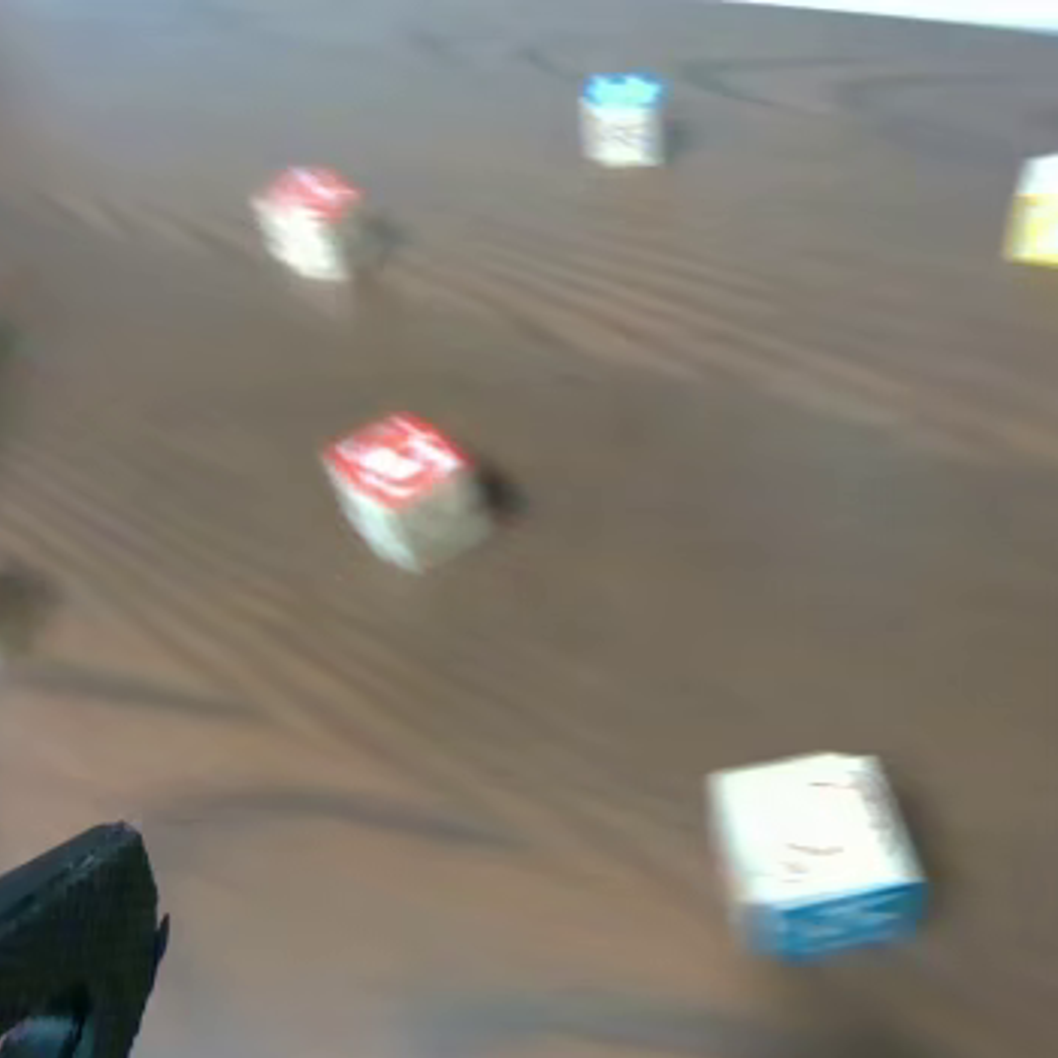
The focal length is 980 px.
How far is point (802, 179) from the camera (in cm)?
44.5
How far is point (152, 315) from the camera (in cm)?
42.4
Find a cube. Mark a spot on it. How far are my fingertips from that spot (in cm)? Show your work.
Where the fingertips would meet: at (614, 899), depth ~ 9.5 cm
Cube: at (817, 850), depth ~ 20.2 cm
Ahead = object depth - fingertip depth = 20.2 - 9.5 = 10.7 cm
Right of the fingertips ~ 4.2 cm
Down from the fingertips ~ 2.9 cm
Total distance = sqrt(ahead**2 + right**2 + down**2) = sqrt(10.7**2 + 4.2**2 + 2.9**2) = 11.9 cm
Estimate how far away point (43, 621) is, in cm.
31.0
